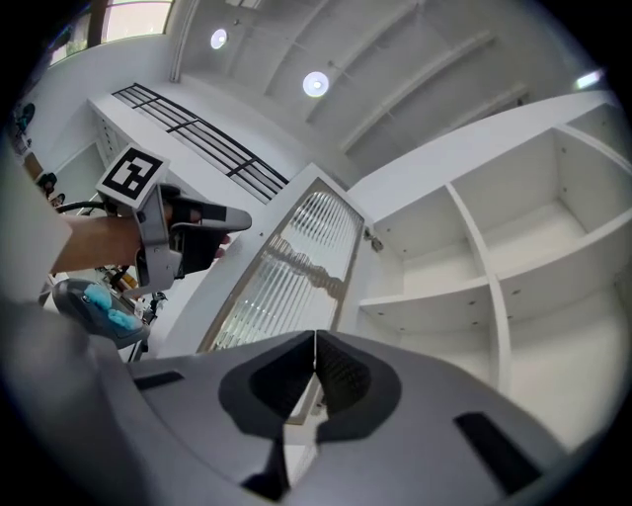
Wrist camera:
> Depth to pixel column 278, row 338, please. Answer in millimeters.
87 millimeters
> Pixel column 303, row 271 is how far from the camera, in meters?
0.289 meters
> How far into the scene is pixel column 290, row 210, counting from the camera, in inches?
12.5 inches
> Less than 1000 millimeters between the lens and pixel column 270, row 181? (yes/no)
no
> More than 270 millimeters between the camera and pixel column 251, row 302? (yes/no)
no
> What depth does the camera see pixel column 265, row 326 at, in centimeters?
21.7 centimeters
